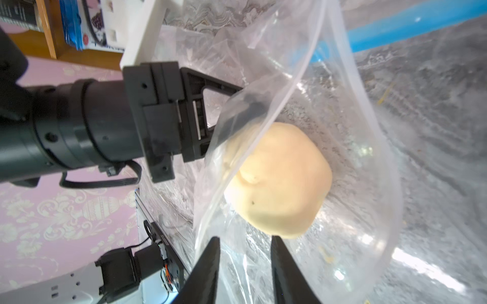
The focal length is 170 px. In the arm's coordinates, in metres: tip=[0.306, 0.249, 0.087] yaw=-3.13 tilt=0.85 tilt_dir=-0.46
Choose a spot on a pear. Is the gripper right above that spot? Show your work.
Pear: pixel (277, 179)
Going straight down, the gripper lands at: (270, 229)
Error right in the picture ≈ 0.001 m
Error up in the picture ≈ 0.030 m
Picture right, in the arm's axes = (cos(yaw), sin(yaw)) = (cos(-3.13), sin(-3.13)) = (-1.000, -0.012)
Picture up, in the arm's axes = (-sin(yaw), cos(yaw)) = (0.012, -1.000)
Move = error right * picture right + error up * picture up = 0.001 * (-1.000, -0.012) + 0.030 * (0.012, -1.000) = (-0.001, -0.030) m
Goal = tip + move = (0.306, 0.249) + (-0.001, -0.030) = (0.305, 0.219) m
Distance to move = sqrt((-0.001)^2 + (-0.030)^2) = 0.030 m
Lined up (within 0.02 m)? 0.030 >= 0.02, so no
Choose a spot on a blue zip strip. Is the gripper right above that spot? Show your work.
Blue zip strip: pixel (410, 23)
Going straight down, the gripper lands at: (270, 229)
Error right in the picture ≈ 0.055 m
Error up in the picture ≈ 0.115 m
Picture right, in the arm's axes = (cos(yaw), sin(yaw)) = (cos(-3.13), sin(-3.13)) = (-1.000, -0.012)
Picture up, in the arm's axes = (-sin(yaw), cos(yaw)) = (0.012, -1.000)
Move = error right * picture right + error up * picture up = 0.055 * (-1.000, -0.012) + 0.115 * (0.012, -1.000) = (-0.054, -0.116) m
Goal = tip + move = (0.306, 0.249) + (-0.054, -0.116) = (0.252, 0.133) m
Distance to move = sqrt((-0.054)^2 + (-0.116)^2) = 0.128 m
Lined up (within 0.02 m)? 0.128 >= 0.02, so no
